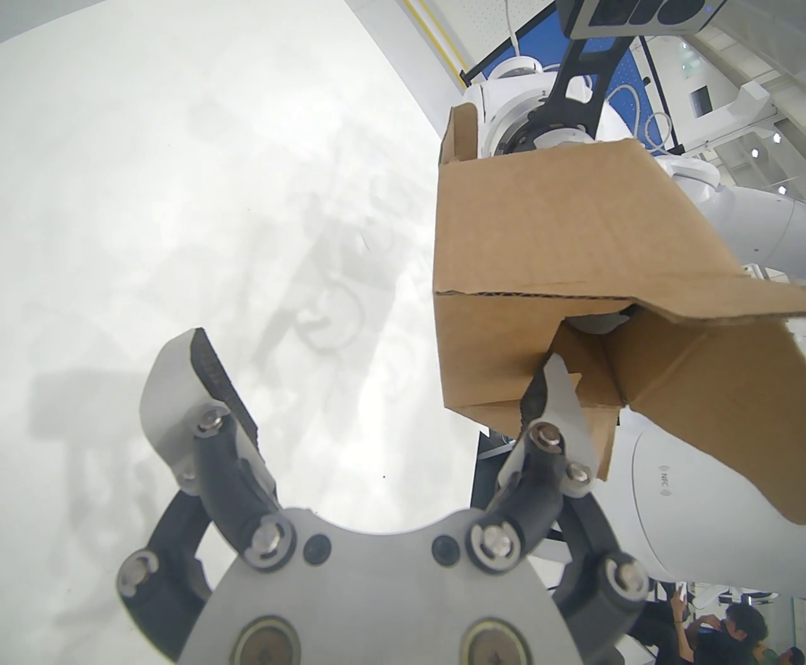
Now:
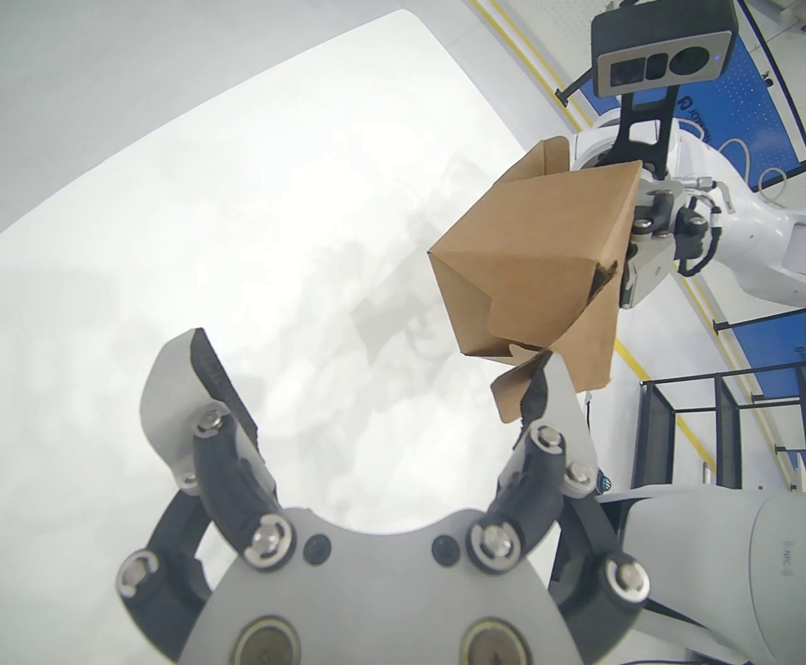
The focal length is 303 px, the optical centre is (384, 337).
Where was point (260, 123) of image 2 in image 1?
[117, 51]
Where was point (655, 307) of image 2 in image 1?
hidden
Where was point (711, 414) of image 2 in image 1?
hidden
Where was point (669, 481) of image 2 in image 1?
hidden
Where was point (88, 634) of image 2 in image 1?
out of view
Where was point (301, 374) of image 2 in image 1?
hidden
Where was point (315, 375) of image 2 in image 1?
hidden
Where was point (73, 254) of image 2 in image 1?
out of view
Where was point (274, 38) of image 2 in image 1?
out of view
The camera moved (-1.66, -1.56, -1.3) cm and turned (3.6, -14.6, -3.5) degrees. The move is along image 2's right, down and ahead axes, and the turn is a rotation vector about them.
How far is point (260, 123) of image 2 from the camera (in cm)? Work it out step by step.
Same point in image 1: (117, 51)
Lens distortion: too large to triangulate
Depth by eye ≈ 26.7 cm
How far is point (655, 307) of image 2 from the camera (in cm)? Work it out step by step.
Same point in image 1: hidden, so can't triangulate
Depth by eye ≈ 216.1 cm
